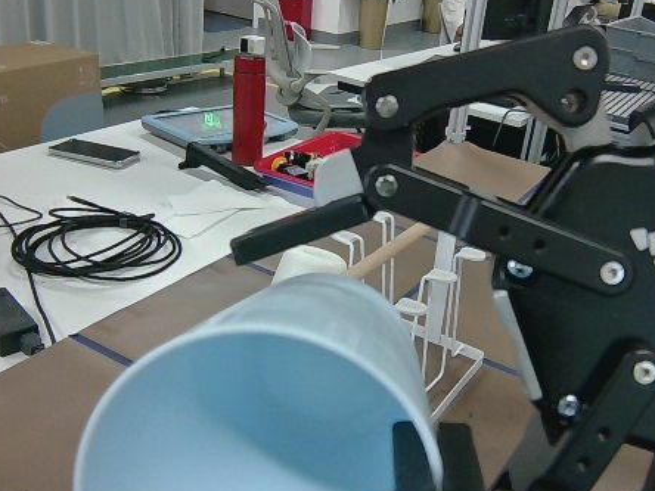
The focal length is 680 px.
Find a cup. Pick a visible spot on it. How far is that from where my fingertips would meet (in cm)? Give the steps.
Where the fingertips would meet: at (441, 464), depth ≈ 16.0 cm
Cup: at (255, 419), depth ≈ 20.4 cm
Ahead = object depth - fingertip depth = 20.4 - 16.0 = 4.4 cm
Right of the fingertips ≈ -5.2 cm
Down from the fingertips ≈ 0.2 cm
Straight-line distance = √(ahead² + right² + down²) = √(4.4² + (-5.2)² + 0.2²) = 6.8 cm
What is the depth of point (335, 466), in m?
0.197
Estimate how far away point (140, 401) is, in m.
0.165
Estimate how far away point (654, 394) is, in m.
0.171
